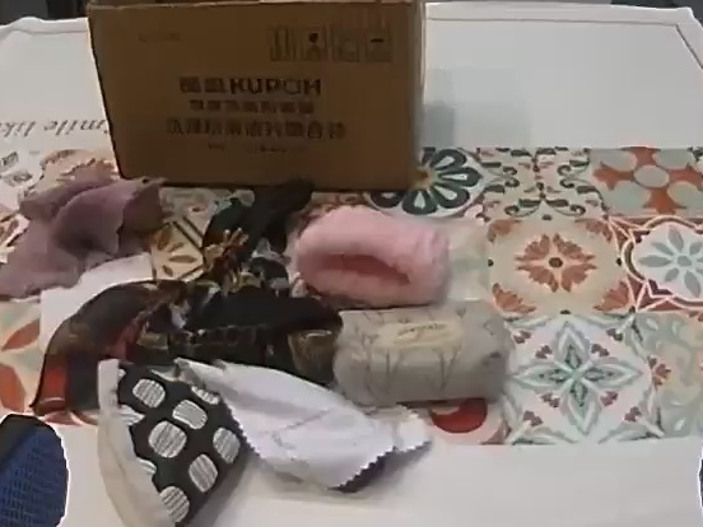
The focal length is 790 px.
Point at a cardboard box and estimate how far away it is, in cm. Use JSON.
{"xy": [240, 59], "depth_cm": 52.4}
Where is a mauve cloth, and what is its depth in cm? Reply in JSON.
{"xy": [84, 214], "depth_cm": 50.8}
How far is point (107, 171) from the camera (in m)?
0.623
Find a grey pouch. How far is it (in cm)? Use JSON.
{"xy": [451, 351], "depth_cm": 41.4}
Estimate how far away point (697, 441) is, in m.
0.393
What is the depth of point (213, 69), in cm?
53.0
